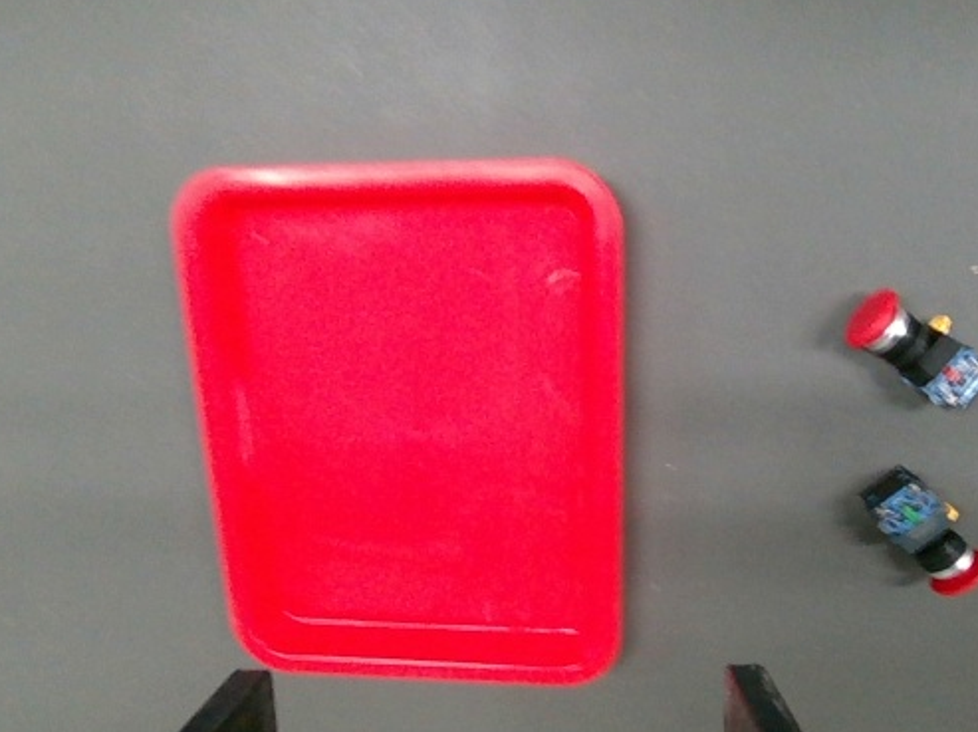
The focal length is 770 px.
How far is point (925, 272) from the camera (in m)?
0.443
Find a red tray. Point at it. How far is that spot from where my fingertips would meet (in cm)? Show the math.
Where the fingertips would meet: pixel (503, 717), depth: about 16.4 cm
Red tray: pixel (407, 334), depth: about 48.5 cm
Forward = object depth - fingertip depth = 48.5 - 16.4 = 32.1 cm
Right of the fingertips: about -8.1 cm
Down from the fingertips: about -12.1 cm
Total distance = sqrt(forward^2 + right^2 + down^2) = sqrt(32.1^2 + (-8.1)^2 + (-12.1)^2) = 35.2 cm
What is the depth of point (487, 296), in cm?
47.4
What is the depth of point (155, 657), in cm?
57.3
